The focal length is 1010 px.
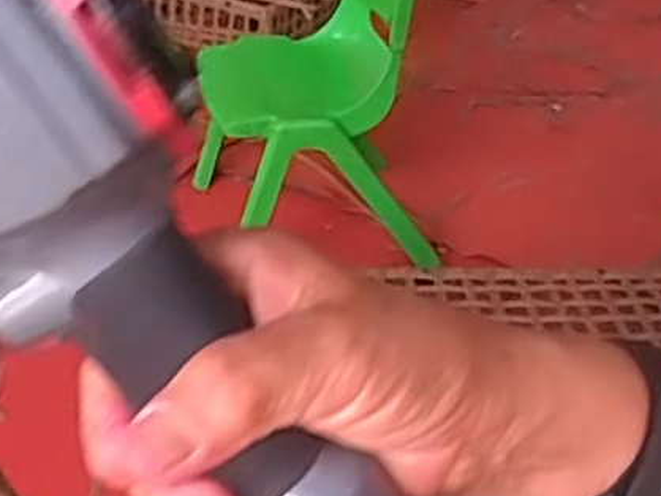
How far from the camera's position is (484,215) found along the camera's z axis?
201.4 centimetres

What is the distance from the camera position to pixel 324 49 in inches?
68.95

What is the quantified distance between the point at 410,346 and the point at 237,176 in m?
1.607

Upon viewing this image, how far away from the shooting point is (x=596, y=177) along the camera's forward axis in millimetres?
2123

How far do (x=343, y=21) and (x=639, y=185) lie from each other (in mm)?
789

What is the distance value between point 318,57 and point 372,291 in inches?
58.78

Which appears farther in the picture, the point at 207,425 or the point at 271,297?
the point at 271,297

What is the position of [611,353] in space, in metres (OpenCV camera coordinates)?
(0.091, 0.034, 0.325)

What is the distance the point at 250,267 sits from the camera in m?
0.281

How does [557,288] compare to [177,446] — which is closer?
[177,446]

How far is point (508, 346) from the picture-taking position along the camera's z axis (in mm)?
303

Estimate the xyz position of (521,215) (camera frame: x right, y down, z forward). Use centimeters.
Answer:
(39.0, -6.6, 204.3)

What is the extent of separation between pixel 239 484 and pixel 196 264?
6.1 cm

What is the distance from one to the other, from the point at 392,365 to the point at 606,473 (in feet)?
0.360

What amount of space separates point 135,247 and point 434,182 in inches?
69.10

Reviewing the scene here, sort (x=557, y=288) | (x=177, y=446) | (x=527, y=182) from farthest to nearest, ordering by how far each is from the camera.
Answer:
(x=527, y=182)
(x=557, y=288)
(x=177, y=446)

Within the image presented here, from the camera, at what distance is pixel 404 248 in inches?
66.55

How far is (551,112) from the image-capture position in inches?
88.43

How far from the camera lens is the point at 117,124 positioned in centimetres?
22.1

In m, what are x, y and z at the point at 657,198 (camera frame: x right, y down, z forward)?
(0.702, -0.106, 2.126)

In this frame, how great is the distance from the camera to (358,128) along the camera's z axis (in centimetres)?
153.1

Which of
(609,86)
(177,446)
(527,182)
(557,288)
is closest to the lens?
(177,446)

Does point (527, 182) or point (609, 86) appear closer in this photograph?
point (527, 182)
